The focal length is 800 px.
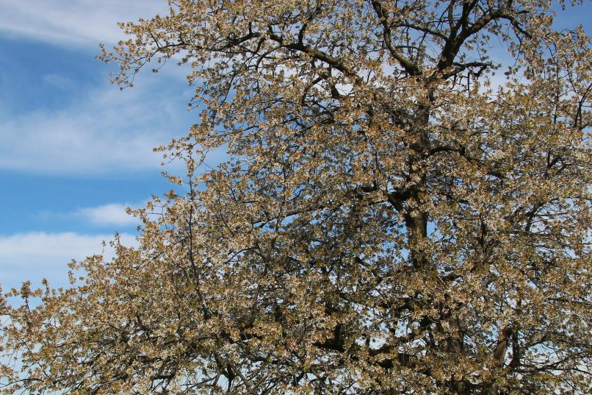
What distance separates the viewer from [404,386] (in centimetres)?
1443

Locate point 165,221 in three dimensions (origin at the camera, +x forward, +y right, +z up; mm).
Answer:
(15898, -2609, -488)

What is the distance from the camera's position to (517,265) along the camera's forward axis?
15154mm

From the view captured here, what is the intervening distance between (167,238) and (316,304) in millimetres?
3317

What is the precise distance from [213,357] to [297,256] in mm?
2564

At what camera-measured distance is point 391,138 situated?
1578 centimetres

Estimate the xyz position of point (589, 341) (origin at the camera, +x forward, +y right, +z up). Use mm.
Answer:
(15862, 5758, -2839)

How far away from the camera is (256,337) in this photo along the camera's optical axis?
1480 cm

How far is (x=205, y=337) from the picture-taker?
1483 cm

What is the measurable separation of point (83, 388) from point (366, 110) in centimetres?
786

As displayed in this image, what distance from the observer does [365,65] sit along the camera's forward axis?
17.0 metres

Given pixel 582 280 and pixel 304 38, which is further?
pixel 304 38

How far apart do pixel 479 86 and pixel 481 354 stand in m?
6.56

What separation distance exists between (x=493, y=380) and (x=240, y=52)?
9.09m

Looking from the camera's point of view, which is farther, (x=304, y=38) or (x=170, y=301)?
(x=304, y=38)

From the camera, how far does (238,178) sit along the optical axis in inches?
657

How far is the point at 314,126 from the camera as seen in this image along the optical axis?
16698 millimetres

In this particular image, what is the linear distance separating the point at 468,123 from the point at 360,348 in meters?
5.07

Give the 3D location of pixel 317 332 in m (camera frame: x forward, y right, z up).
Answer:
(15.06, 0.41, -2.56)

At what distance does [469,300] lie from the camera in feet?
47.3
